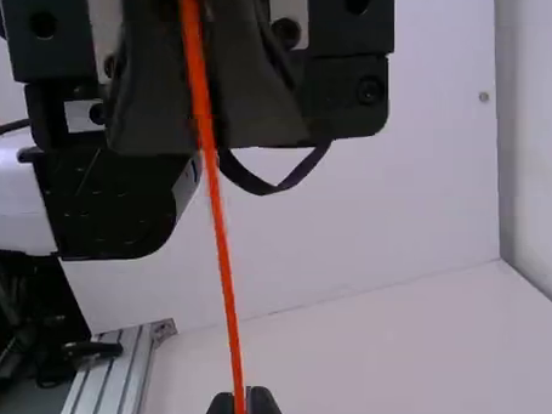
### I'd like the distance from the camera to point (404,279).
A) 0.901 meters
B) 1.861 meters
A) 0.901 meters

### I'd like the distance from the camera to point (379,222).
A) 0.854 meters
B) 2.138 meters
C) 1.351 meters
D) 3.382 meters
A) 0.854 meters

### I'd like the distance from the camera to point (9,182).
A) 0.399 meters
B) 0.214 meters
B) 0.214 meters

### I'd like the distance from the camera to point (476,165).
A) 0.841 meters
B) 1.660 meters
A) 0.841 meters

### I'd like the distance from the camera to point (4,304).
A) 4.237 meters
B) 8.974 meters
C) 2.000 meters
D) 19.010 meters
C) 2.000 meters

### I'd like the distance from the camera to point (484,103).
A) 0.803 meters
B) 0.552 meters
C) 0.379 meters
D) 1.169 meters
A) 0.803 meters

